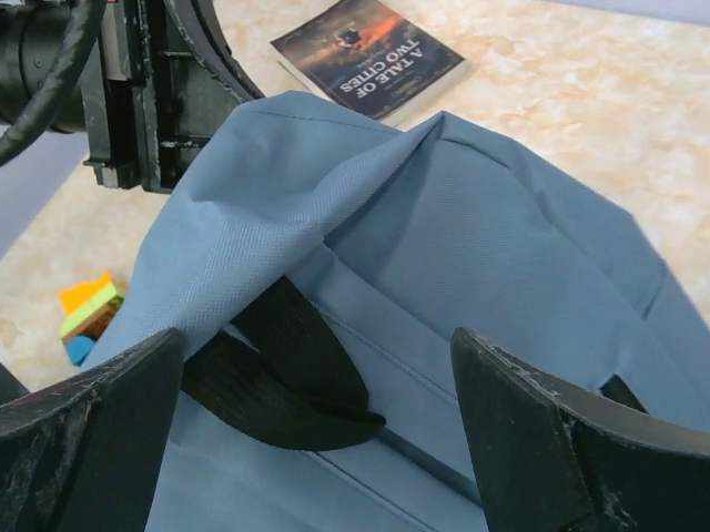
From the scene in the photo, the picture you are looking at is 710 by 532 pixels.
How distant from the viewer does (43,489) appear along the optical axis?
0.230 ft

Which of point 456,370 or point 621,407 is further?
point 456,370

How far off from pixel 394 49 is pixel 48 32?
44.9cm

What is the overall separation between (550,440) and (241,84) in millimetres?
197

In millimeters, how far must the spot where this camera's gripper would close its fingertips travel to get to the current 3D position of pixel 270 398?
32

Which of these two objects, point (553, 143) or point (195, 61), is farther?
point (553, 143)

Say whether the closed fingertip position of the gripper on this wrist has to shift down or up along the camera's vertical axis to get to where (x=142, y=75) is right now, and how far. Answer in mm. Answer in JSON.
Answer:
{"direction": "up", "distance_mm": 103}

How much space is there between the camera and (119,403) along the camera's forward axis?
0.10 metres

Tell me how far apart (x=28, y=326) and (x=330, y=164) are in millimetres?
554

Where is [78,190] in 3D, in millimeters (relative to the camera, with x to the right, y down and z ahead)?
(-382, -105, 639)

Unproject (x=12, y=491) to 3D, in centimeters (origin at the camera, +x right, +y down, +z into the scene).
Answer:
(-4.7, 3.1, 6.3)

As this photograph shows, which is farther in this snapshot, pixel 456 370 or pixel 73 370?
pixel 73 370

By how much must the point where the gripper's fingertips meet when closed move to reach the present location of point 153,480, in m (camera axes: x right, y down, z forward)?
(-0.039, 0.033, -0.031)

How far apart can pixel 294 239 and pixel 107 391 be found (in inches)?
3.07

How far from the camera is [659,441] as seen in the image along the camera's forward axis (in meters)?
0.07

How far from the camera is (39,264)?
60.1 cm

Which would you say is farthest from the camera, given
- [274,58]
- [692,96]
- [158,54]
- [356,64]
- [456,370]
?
[274,58]

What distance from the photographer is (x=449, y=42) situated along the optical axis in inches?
23.20

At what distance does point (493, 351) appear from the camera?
0.392 feet

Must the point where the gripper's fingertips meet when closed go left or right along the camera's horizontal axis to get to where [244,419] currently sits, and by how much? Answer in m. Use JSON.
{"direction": "left", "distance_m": 0.026}

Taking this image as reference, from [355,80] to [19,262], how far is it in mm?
498

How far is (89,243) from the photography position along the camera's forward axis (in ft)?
1.95

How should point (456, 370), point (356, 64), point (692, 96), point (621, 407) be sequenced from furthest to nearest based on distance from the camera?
point (356, 64) > point (692, 96) > point (456, 370) > point (621, 407)

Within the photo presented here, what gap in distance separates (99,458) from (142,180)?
0.16 meters

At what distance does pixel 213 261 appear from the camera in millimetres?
148

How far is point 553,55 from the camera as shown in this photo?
1.787 feet

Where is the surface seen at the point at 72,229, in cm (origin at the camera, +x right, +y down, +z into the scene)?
(-37.3, -4.8, 61.2)
